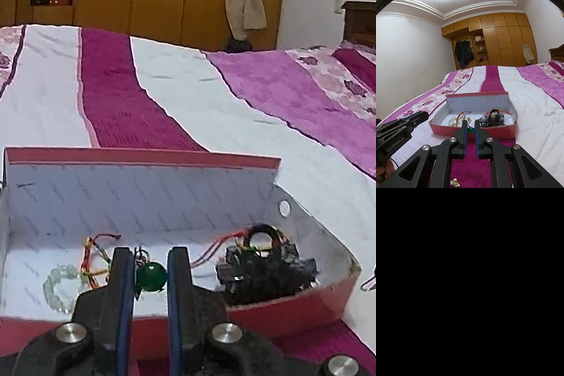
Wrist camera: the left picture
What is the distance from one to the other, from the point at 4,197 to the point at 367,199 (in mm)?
469

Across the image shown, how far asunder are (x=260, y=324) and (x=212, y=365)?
176 millimetres

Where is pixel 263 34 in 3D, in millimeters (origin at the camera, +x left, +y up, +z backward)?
(-616, 1201, -2752)

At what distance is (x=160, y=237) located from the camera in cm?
36.6

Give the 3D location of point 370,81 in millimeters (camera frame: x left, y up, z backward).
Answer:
(-796, 442, -1439)

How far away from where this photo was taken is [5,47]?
3.459ft

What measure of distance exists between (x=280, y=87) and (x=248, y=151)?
2.185ft

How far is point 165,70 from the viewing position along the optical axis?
46.15 inches

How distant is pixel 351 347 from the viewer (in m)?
0.256

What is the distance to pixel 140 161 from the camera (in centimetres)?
33.7

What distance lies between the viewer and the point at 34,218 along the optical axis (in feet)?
1.071

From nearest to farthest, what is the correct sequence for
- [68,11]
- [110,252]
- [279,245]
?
[279,245]
[110,252]
[68,11]

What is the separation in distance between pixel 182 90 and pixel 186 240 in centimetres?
73.8

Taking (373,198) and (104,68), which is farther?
(104,68)

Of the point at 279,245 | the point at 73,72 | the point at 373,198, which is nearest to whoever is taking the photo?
the point at 279,245

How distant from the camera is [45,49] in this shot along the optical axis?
1.100 meters

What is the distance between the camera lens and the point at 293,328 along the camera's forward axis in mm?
259

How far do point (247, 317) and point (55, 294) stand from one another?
0.141m

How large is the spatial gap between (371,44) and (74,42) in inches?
57.43

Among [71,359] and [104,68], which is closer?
[71,359]

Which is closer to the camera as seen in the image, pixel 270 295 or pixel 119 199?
pixel 270 295

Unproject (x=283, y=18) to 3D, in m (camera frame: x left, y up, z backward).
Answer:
(-0.781, 1.318, -2.691)

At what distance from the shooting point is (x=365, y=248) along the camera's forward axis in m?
0.386
